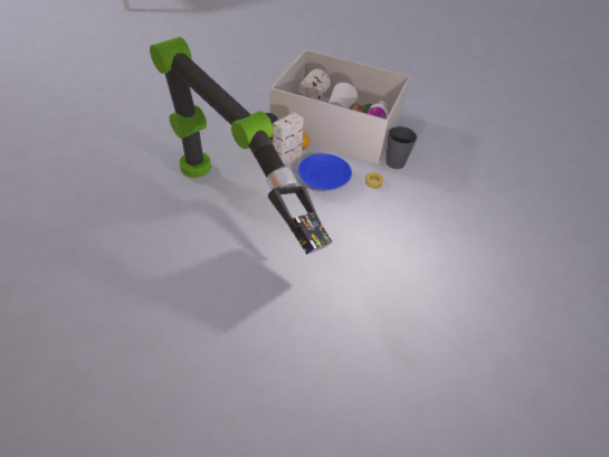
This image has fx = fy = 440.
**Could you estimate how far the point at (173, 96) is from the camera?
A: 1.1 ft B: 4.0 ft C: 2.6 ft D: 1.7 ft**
B

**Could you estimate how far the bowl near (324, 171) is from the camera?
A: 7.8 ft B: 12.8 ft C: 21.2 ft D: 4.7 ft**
D

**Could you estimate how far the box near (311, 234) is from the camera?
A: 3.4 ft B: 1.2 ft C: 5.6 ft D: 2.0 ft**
A

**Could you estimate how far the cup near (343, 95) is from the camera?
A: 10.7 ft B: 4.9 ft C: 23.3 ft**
B

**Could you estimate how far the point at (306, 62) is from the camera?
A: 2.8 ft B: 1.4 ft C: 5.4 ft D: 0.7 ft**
C

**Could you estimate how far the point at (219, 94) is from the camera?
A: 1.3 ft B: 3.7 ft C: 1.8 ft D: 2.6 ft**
B

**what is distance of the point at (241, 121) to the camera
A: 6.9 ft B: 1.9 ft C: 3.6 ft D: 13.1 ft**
C

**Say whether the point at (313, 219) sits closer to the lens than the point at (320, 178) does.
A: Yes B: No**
A

